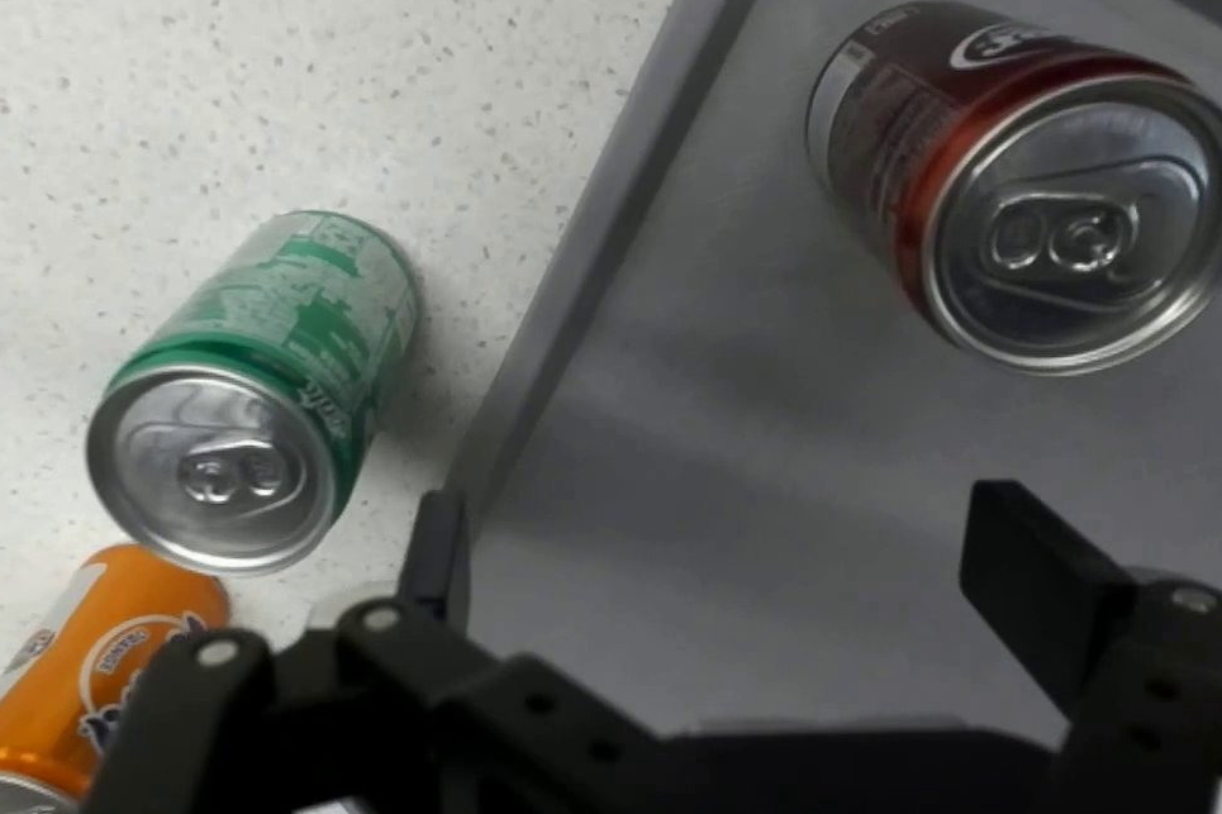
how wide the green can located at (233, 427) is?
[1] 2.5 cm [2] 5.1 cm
2
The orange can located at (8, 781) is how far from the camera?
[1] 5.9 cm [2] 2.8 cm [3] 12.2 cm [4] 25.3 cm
4
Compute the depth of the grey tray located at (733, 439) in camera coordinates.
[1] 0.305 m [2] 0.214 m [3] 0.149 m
1
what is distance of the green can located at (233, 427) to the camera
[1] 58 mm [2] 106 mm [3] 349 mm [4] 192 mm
4
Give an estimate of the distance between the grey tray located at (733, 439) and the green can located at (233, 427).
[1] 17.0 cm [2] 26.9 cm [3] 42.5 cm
1
